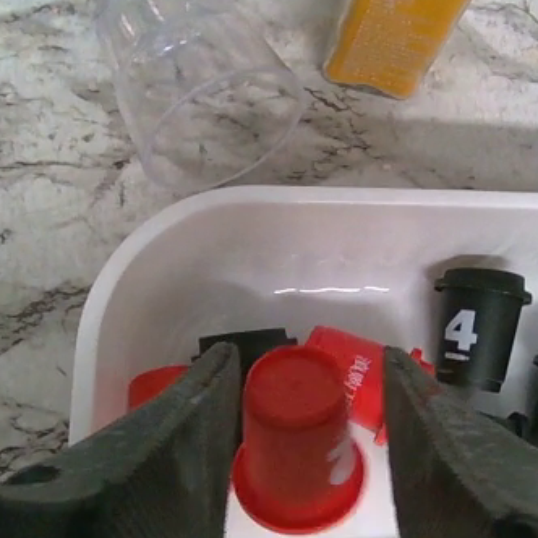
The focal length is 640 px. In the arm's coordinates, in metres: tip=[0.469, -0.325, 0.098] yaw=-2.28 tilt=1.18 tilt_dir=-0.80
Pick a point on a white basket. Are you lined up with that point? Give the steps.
White basket: pixel (297, 260)
Spot straight below the gripper: (290, 358)
Gap right in the image ≈ 0.014 m
Gap up in the image ≈ 0.048 m
Image right, in the arm's axes = (cos(yaw), sin(yaw)) = (cos(-2.28), sin(-2.28)) = (-0.651, -0.759)
Image up, in the arm's axes = (-sin(yaw), cos(yaw)) = (0.759, -0.651)
Move = gap right × image right + gap up × image up = 0.014 × (-0.651, -0.759) + 0.048 × (0.759, -0.651) = (0.027, -0.042) m
New position = tip + move = (0.469, -0.325) + (0.027, -0.042) = (0.496, -0.367) m
Distance to move = √(0.027² + (-0.042)²) = 0.050 m
Lined up (within 0.02 m)? 0.050 ≥ 0.02, so no
